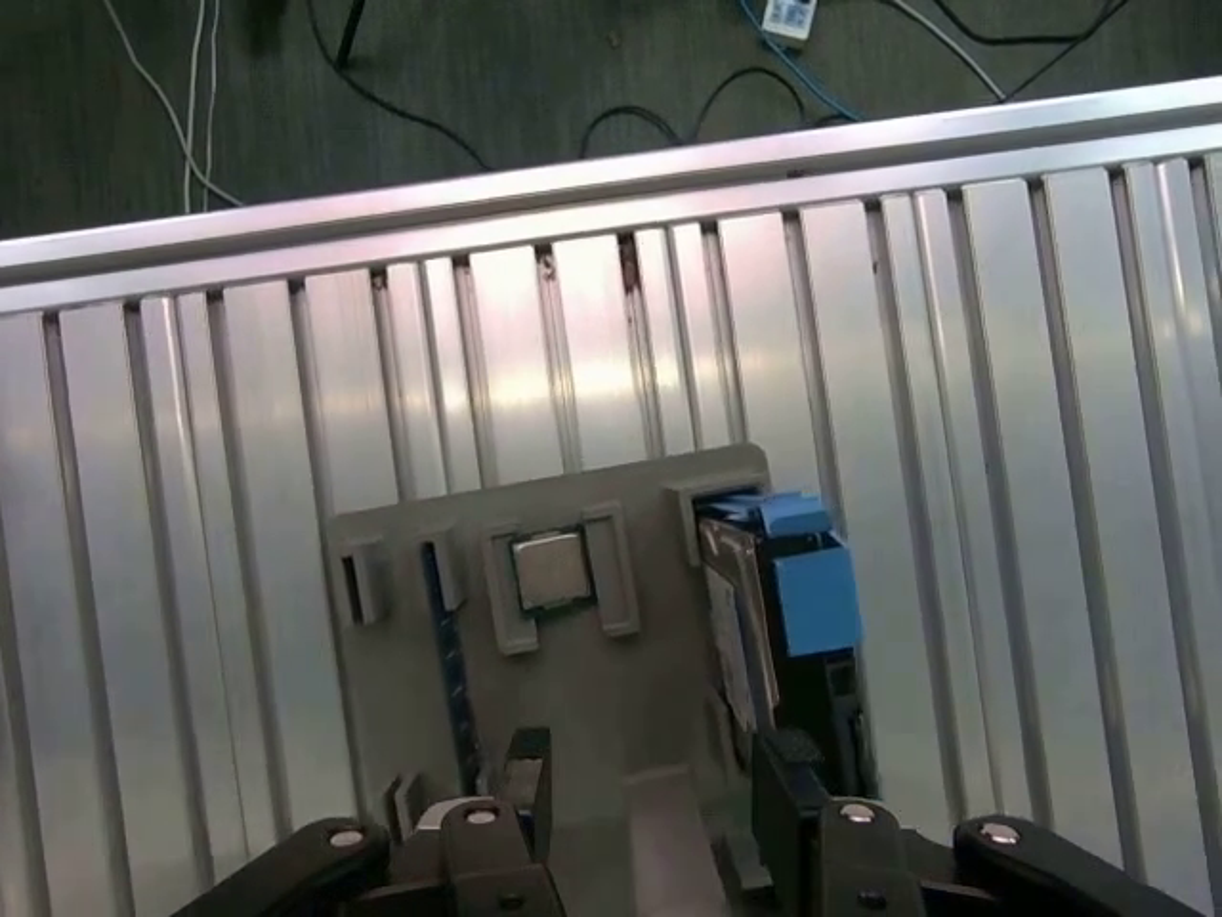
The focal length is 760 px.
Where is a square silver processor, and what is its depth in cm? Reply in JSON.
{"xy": [548, 562], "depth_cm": 34.2}
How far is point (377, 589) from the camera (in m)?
0.339
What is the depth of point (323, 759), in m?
0.358
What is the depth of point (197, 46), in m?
1.220
